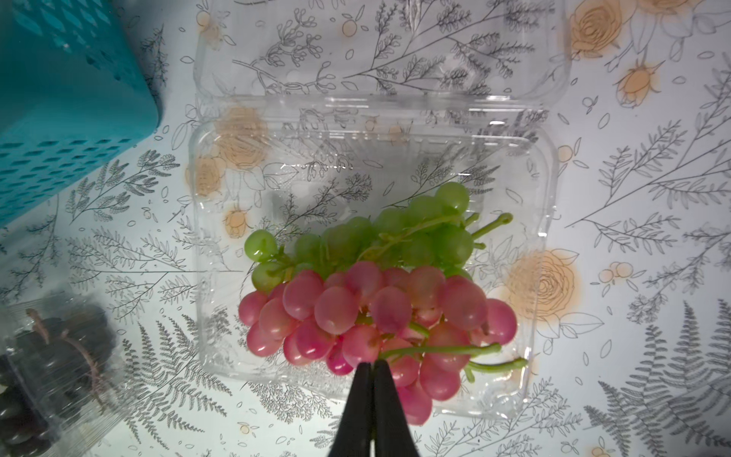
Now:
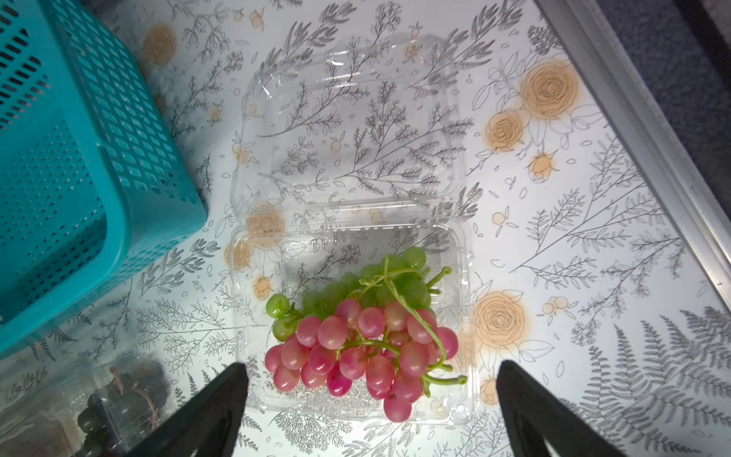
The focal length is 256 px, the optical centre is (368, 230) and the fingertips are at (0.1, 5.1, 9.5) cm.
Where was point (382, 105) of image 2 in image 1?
out of view
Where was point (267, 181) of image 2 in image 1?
[246, 74]
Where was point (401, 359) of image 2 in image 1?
[431, 342]
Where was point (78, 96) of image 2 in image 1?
out of view
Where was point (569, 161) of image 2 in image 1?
[676, 80]
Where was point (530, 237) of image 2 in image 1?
[601, 182]
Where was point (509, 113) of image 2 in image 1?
[607, 0]
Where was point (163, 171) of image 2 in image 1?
[91, 31]
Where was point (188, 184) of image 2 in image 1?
[129, 63]
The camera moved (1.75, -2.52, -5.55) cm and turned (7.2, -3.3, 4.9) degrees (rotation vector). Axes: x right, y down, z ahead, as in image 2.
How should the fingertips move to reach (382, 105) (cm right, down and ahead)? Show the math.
Match in image 1: out of view, so can't triangulate
Depth ≈ 21.9 cm
Right of the camera ≈ 1.2 cm
Down from the camera ≈ -9.9 cm
From the fingertips = (right, down, depth) - fingertips = (1.2, -9.9, 21.9) - (0.1, 5.1, 9.5) = (1.1, -15.0, 12.4) cm
Between the fingers? no
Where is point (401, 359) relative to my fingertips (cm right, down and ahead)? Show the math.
Match in image 1: (431, 342)
Lens distortion: small
Corrected for the turn = (431, 342) rotated by (-7.2, 3.3, -4.9) degrees = (463, 378)
Shift in x = 463 - 401 = 62 px
Pixels from centre = 463 - 368 = 95 px
Depth = (focal length * move right - pixels from centre * move ahead) / shift = (256 * 1.75 - 95 * (-5.55)) / 62 = (448 - (-527.25)) / 62 = 975.25 / 62 = 15.7 cm
Right of the camera ≈ 2.0 cm
Down from the camera ≈ 7.4 cm
From the fingertips = (right, down, depth) - fingertips = (2.0, 7.4, 15.7) - (0.1, 5.1, 9.5) = (1.9, 2.3, 6.2) cm
Between the fingers? no
